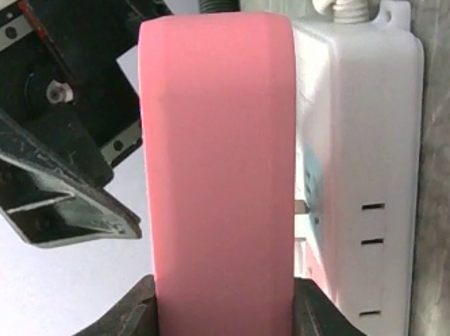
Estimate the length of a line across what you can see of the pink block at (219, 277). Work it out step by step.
True size ~ 2.8 cm
Opposite edges: (157, 280), (291, 275)
Size in pixels = sqrt((291 - 157)**2 + (280 - 275)**2) = 134 px
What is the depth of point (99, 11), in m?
0.30
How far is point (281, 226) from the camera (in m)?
0.12
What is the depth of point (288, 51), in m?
0.11
